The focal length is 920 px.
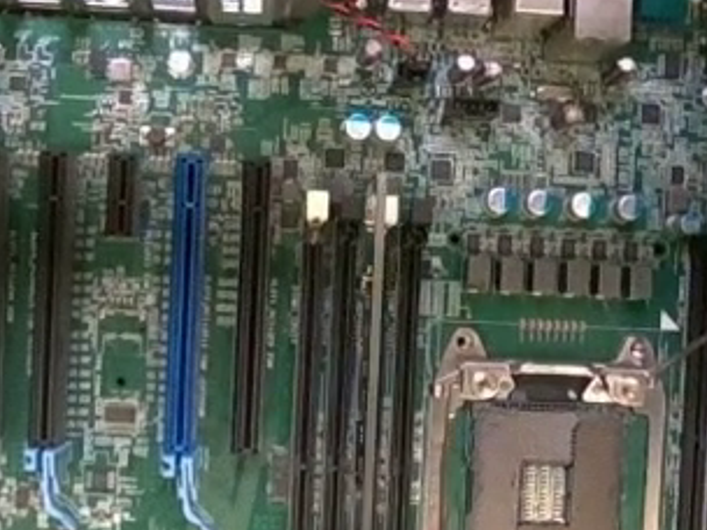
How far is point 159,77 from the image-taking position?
11.18 inches

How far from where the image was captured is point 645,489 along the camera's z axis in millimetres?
298

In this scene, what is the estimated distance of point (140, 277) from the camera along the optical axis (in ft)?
0.923

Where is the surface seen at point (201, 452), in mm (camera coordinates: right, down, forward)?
(-48, 59, 281)

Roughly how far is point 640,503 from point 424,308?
0.095 metres

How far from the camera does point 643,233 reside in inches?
11.82

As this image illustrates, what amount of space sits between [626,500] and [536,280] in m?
0.078

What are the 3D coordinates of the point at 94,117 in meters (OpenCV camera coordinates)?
(-0.081, -0.046, 0.281)

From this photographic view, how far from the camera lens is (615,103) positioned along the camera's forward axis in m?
0.300

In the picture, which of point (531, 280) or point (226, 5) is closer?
point (226, 5)

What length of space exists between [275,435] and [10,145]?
12.2 centimetres

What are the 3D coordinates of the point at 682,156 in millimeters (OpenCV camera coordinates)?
(105, -34, 303)

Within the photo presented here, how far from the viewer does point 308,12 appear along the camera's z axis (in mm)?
291

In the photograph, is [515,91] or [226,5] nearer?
[226,5]

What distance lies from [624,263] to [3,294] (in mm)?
195

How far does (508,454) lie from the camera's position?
291 millimetres

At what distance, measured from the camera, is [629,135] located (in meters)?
0.301

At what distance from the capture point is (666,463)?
30.0cm

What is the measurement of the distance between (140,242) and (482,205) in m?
0.107

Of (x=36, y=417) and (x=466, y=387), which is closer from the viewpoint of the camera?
(x=36, y=417)

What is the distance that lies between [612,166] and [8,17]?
0.196m
